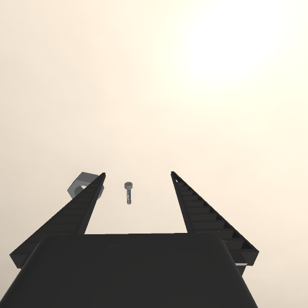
**In this picture, how far from the camera is the bolt seen at (128, 187)? No need to be exact. Answer in a sentence.**
It's roughly 0.17 m from the lens.

**Tell me the distance from the viewpoint to the spot at (109, 216). No need to be exact. Tell me briefly.**
0.20 m or so.

**Which is nearer in depth, the spot at (23, 215) or the nut seen at (82, 181)? Answer in a sentence.**
The closer one is the nut seen at (82, 181).

**Give the depth of the spot at (133, 148) relative to the camera. No need to be exact. Answer in a sentence.**
Its depth is about 0.16 m.

**Say the depth of the spot at (298, 184). No need to be exact. Tell me briefly.**
About 0.19 m from the camera.

**Estimate the camera's range to the spot at (2, 81). No need to be exact. Tell me briefly.**
Around 0.13 m.

**how far away is the spot at (133, 129) from the camera in this shot
No need to be exact. Tell me briefly.**
Close to 0.15 m.

